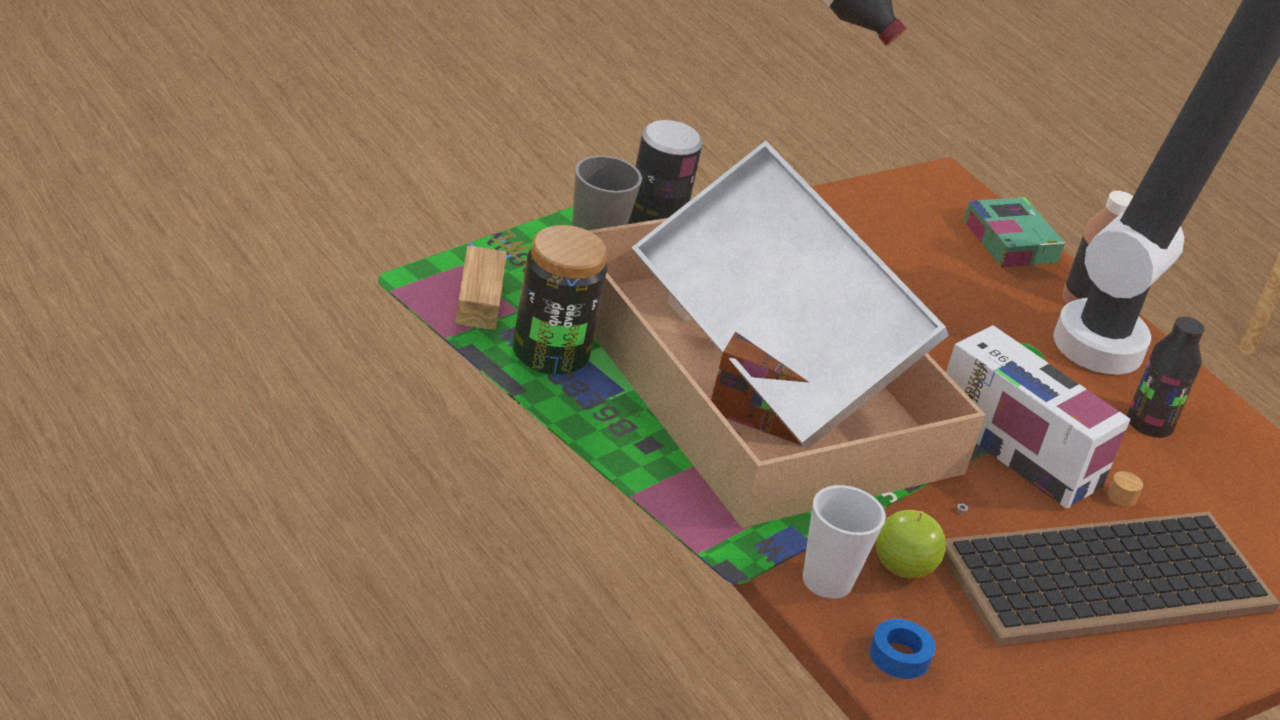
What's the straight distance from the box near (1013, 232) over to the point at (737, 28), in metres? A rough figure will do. 2.0
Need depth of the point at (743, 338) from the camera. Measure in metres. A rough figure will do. 2.0
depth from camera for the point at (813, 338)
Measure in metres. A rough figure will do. 2.0
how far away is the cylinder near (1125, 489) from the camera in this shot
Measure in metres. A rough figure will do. 2.0
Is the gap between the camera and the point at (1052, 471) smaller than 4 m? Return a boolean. True
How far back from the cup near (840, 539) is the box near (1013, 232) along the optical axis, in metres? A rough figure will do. 0.6
